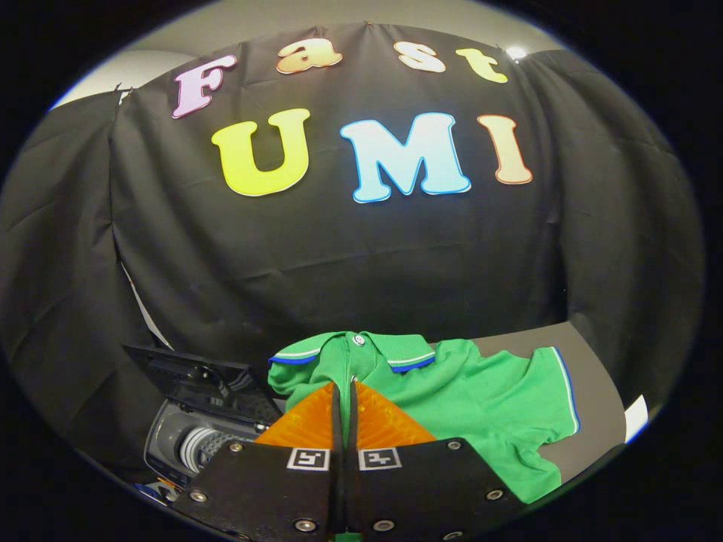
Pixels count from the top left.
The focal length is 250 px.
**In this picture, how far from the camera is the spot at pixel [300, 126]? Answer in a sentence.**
It's 24.9 inches away.

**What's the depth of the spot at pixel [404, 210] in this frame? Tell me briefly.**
Maybe 28.6 inches.

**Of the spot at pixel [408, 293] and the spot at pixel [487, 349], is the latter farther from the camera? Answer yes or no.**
no

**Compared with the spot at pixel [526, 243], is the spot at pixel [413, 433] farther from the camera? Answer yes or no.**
no

